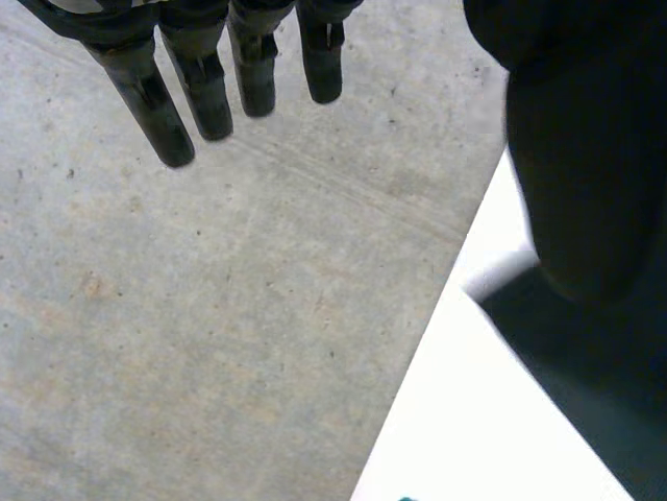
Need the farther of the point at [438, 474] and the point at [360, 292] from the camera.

point at [360, 292]

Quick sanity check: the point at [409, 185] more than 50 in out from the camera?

no

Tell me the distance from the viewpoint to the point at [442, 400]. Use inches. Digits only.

15.9

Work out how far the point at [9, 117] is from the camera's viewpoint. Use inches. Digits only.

19.4

